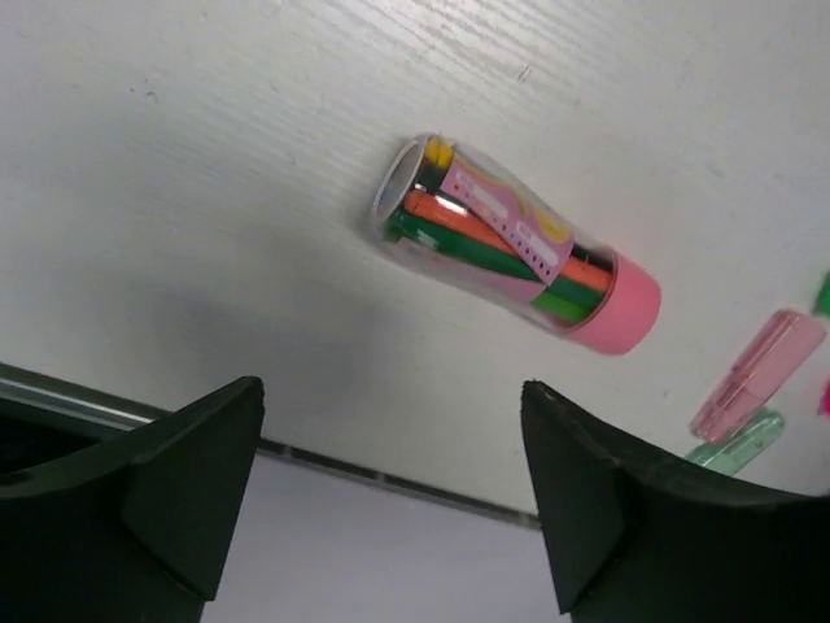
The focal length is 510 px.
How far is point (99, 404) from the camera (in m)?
0.234
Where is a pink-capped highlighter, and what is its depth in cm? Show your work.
Pixel: (791, 336)
Edges: (705, 439), (808, 315)
Size in pixels = sqrt((808 - 705)**2 + (439 - 315)**2) = 161 px
Actual size ~ 8.8 cm
Distance = focal length * actual size / size in pixels = 510 * 8.8 / 161 = 27.9 cm
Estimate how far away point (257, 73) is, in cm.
18.5
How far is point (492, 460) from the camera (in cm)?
28.9
